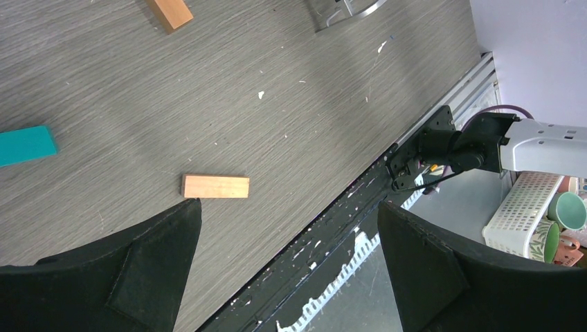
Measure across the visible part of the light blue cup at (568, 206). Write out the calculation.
True size: about 8.5 cm
Opposite edges: (563, 226), (573, 193)
Apparent size = sqrt((573 - 563)^2 + (226 - 193)^2) = 34 px
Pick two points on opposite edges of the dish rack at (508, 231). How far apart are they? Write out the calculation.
True size: about 10.6 cm
Opposite edges: (502, 201), (541, 218)
Apparent size = sqrt((541 - 502)^2 + (218 - 201)^2) = 43 px
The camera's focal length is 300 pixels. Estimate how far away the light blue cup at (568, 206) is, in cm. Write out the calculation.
Depth = focal length * true size / apparent size = 300 * 8.5 / 34 = 75.0 cm
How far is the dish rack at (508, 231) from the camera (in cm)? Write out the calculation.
Depth = focal length * true size / apparent size = 300 * 10.6 / 43 = 74.0 cm
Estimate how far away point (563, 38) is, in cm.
56.7
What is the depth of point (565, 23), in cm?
55.3
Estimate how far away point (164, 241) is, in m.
0.106
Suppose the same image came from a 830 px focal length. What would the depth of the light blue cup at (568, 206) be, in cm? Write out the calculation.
Depth = focal length * true size / apparent size = 830 * 8.5 / 34 = 207.5 cm
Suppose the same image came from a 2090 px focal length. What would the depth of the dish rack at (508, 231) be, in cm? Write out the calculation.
Depth = focal length * true size / apparent size = 2090 * 10.6 / 43 = 515.2 cm
